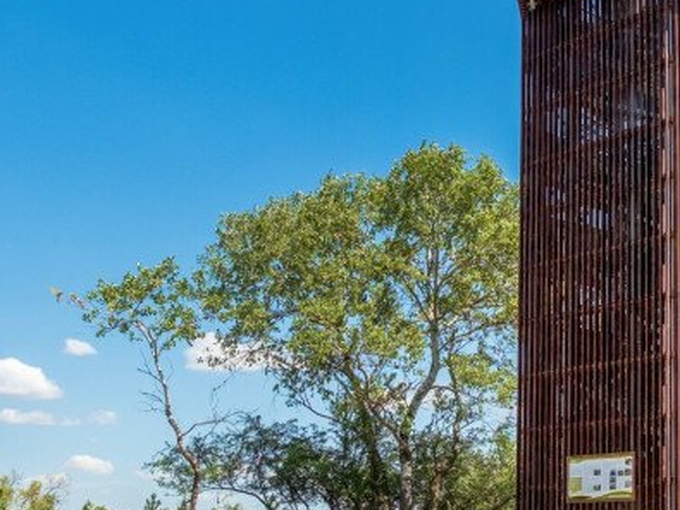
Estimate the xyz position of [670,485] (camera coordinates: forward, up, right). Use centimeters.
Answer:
(2319, -456, 657)

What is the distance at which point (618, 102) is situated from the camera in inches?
1039

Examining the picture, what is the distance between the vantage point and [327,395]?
35660mm

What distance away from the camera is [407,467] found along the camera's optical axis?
34.4 metres

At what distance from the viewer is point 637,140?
84.3 ft

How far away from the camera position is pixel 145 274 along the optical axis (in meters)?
31.3

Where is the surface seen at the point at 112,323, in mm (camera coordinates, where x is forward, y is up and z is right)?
(31600, -1770, -5889)

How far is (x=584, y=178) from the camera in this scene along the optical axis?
2682 cm

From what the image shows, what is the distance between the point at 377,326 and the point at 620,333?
9.76 meters

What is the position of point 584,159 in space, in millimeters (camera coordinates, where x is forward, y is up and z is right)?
(26912, 2197, 5621)

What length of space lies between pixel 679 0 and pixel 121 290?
15656mm

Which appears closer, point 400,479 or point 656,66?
point 656,66

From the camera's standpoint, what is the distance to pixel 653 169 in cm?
2519

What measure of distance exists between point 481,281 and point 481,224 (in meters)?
1.73

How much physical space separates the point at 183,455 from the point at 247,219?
23.6 feet

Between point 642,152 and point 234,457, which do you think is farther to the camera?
point 234,457

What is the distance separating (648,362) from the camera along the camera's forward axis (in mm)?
24152

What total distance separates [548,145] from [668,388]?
22.9ft

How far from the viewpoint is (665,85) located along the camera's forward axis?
83.6 ft

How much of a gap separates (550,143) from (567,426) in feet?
22.3

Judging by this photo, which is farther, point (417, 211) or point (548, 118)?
point (417, 211)
